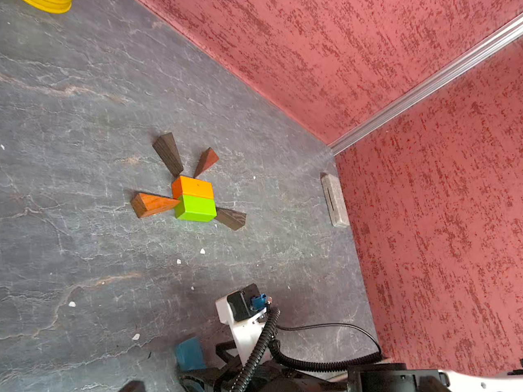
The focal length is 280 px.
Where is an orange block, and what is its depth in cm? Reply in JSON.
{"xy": [193, 187], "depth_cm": 45.8}
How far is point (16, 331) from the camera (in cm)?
27.0
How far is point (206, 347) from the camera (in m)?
0.41
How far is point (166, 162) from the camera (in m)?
0.46
